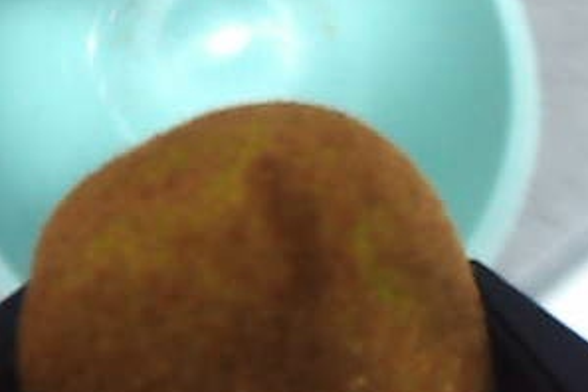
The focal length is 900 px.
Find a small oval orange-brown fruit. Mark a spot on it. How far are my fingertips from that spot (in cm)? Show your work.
Where the fingertips would meet: at (273, 291), depth ≈ 12.3 cm
Small oval orange-brown fruit: at (254, 345), depth ≈ 8.8 cm
Forward = object depth − fingertip depth = 8.8 − 12.3 = -3.5 cm
Right of the fingertips ≈ -0.2 cm
Down from the fingertips ≈ -0.3 cm
Straight-line distance = √(forward² + right² + down²) = √((-3.5)² + (-0.2)² + (-0.3)²) = 3.5 cm
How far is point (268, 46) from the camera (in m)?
0.237
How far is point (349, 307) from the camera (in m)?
0.090
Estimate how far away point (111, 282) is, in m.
0.091
